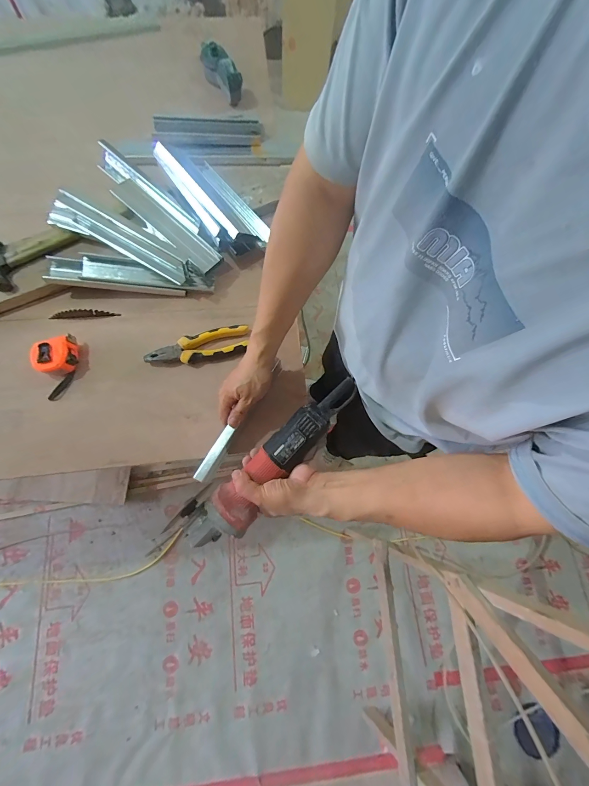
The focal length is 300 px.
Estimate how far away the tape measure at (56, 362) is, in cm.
53.1
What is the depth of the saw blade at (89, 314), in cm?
57.6
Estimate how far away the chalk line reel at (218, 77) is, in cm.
74.0
